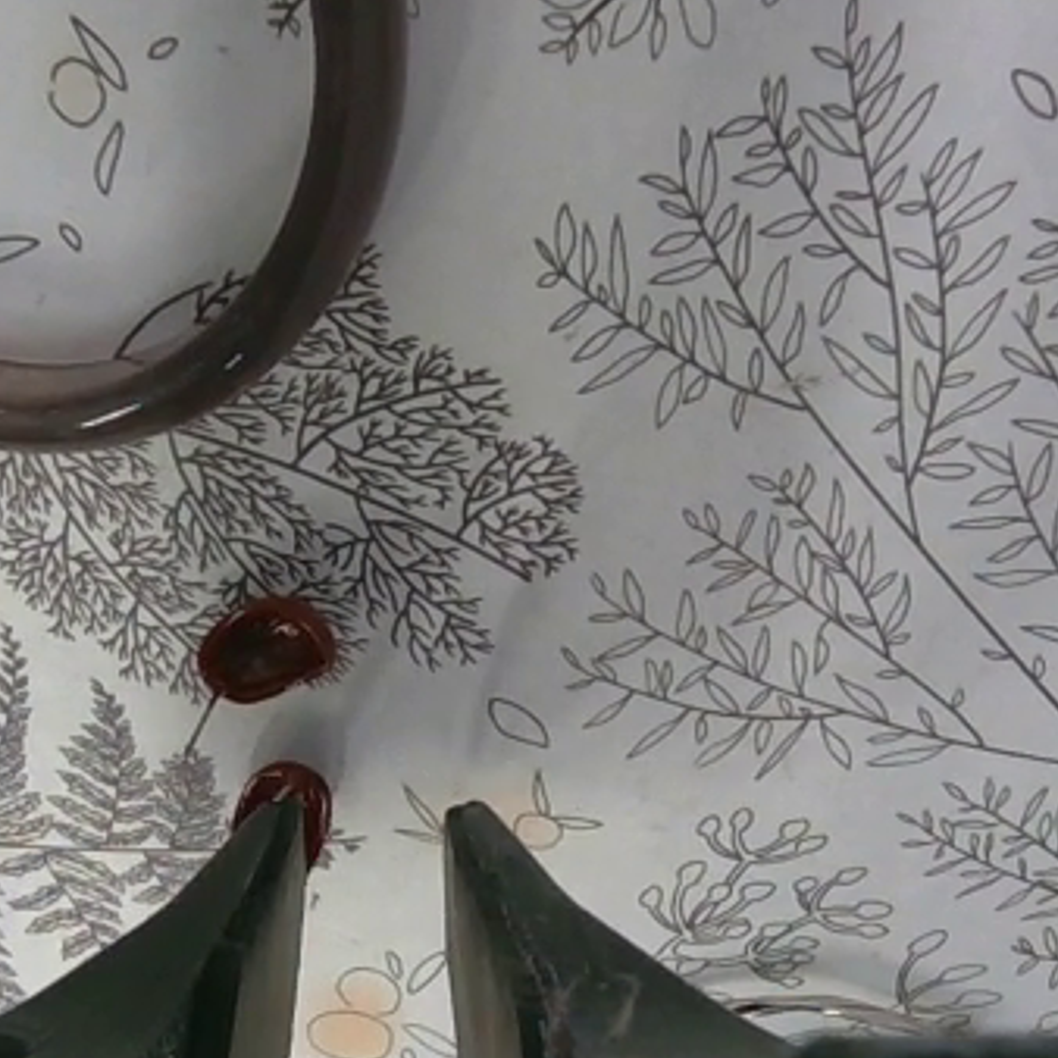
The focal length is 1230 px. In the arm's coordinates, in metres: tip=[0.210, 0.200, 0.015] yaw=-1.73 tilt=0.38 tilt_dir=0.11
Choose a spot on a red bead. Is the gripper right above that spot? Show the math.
Red bead: pixel (277, 646)
Where the gripper would land: (384, 778)
Offset right in the image ≈ -0.013 m
Offset up in the image ≈ 0.021 m
Image right, in the arm's axes = (cos(yaw), sin(yaw)) = (cos(-1.73), sin(-1.73)) = (-0.159, -0.987)
Image up, in the arm's axes = (-sin(yaw), cos(yaw)) = (0.987, -0.159)
Move = offset right × image right + offset up × image up = -0.013 × (-0.159, -0.987) + 0.021 × (0.987, -0.159) = (0.023, 0.009) m
New position = tip + move = (0.210, 0.200) + (0.023, 0.009) = (0.233, 0.209) m
Distance to move = √(0.023² + 0.009²) = 0.025 m
Lined up (within 0.02 m)? 0.025 ≥ 0.02, so no
